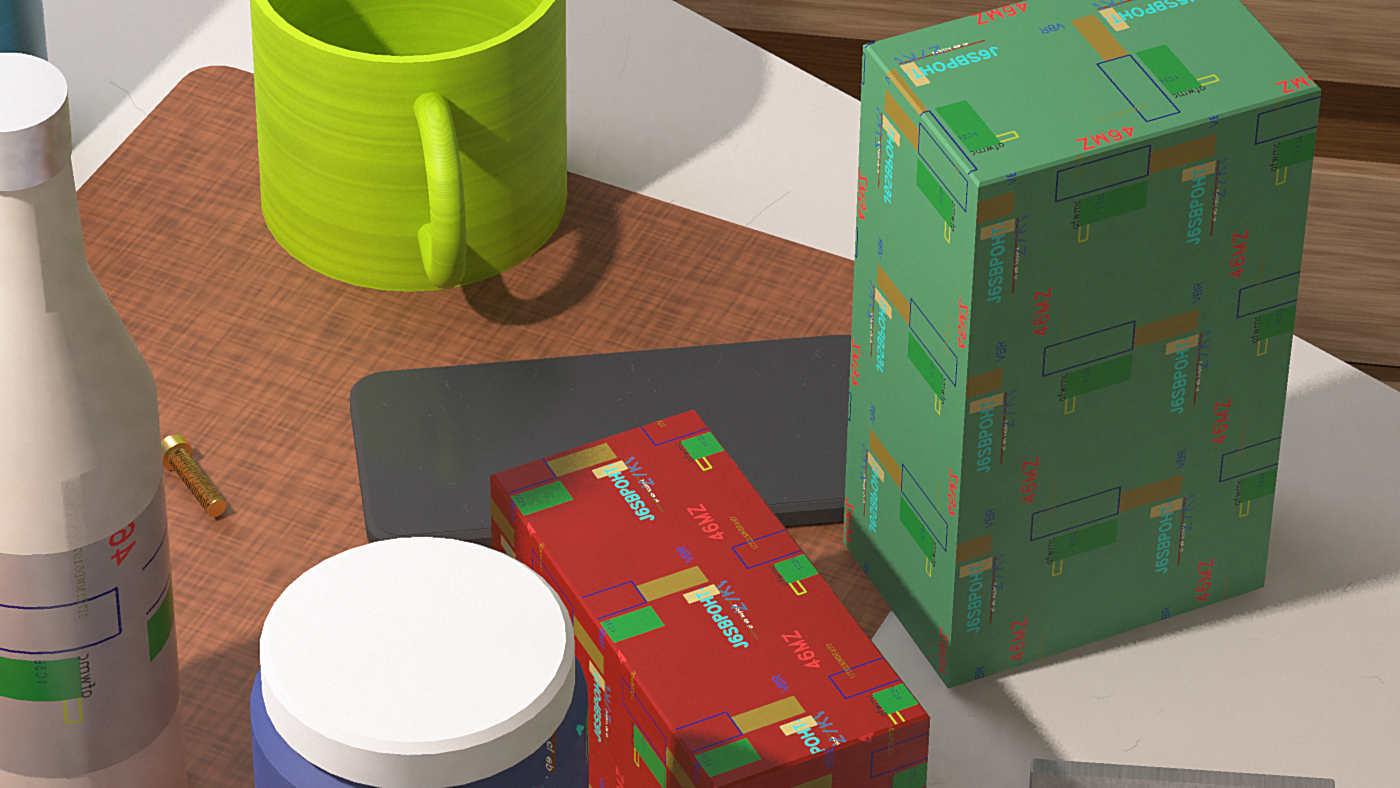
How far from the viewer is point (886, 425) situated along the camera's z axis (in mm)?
1326

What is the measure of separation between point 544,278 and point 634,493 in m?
0.19

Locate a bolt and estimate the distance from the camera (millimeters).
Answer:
[191,474], 1389 millimeters

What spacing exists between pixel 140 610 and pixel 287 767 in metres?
0.11

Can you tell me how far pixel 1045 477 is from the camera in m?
1.30

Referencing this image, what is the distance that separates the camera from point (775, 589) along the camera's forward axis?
4.149 feet

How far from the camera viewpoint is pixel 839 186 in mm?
1501

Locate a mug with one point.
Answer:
(411, 135)

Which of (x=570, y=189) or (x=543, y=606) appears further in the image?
(x=570, y=189)

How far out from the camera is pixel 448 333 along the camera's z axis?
1447mm

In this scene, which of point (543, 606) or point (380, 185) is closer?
point (543, 606)

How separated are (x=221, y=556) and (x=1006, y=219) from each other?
0.860 feet

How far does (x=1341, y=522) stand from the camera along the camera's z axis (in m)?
1.39

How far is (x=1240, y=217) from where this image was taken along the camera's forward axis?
1274 mm

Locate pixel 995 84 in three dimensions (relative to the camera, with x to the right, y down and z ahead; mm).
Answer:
(74, -77, 1257)

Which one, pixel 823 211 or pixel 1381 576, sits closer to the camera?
pixel 1381 576

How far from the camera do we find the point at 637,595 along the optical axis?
1.26 meters

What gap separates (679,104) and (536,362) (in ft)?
0.45

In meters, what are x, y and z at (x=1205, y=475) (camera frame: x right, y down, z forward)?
(0.133, 0.022, 1.329)
